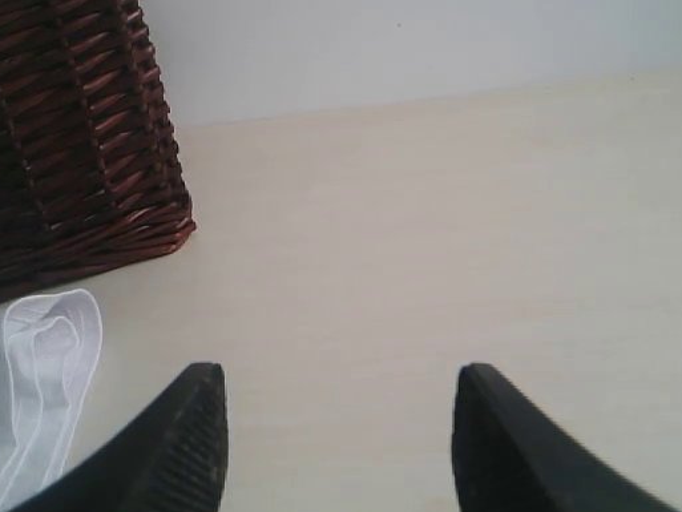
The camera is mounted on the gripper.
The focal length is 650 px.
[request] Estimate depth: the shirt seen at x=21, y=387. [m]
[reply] 0.359 m
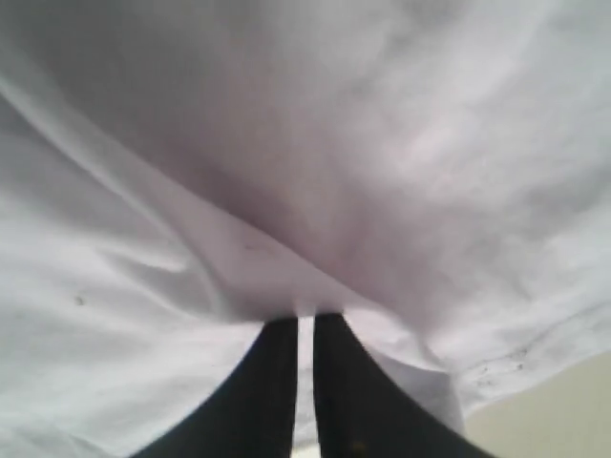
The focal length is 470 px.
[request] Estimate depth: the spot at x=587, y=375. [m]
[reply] 0.200 m
